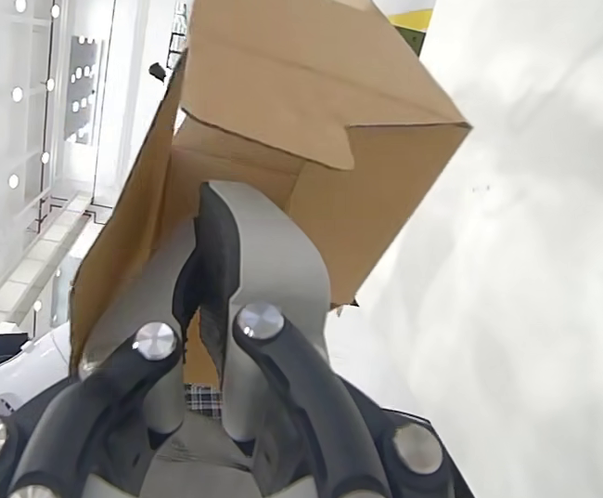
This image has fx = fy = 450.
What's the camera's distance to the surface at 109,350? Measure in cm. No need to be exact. about 8 cm
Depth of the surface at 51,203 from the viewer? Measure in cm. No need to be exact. about 677 cm
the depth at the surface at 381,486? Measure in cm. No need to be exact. about 7 cm
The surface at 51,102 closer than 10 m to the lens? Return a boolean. true
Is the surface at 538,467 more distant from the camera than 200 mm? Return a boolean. true
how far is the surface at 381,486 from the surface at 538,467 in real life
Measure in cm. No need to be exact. about 39 cm
